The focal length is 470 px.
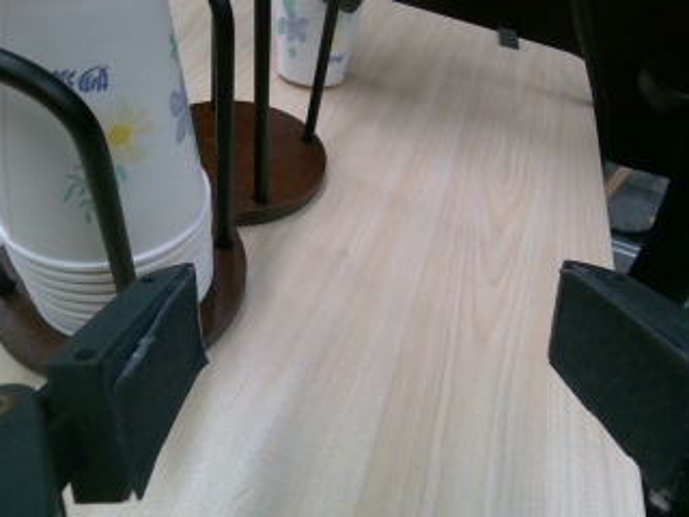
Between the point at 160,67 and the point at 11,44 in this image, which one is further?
the point at 160,67

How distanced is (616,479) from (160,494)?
17.6cm

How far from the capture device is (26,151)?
0.118 metres

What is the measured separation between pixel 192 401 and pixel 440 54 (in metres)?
0.390

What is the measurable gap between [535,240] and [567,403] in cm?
10.6

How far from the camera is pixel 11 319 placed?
17.6 centimetres

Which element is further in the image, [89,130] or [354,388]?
[354,388]

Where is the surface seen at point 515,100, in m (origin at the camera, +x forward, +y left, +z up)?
(0.402, -0.146, 0.135)

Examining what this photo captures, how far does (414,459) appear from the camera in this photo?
18.0cm

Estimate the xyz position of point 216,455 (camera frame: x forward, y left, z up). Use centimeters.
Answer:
(16.8, 4.7, -7.2)

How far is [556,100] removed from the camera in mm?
414

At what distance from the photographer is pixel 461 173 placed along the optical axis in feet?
1.035

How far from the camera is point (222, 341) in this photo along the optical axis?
0.654ft

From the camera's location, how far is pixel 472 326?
22.9 centimetres

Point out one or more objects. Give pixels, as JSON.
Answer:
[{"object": "brown holder", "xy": [274, 179]}, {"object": "single cup", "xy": [311, 42]}]

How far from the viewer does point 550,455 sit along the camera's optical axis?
191 millimetres

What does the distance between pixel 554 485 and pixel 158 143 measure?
18.9 centimetres

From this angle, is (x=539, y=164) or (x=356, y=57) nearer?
(x=539, y=164)
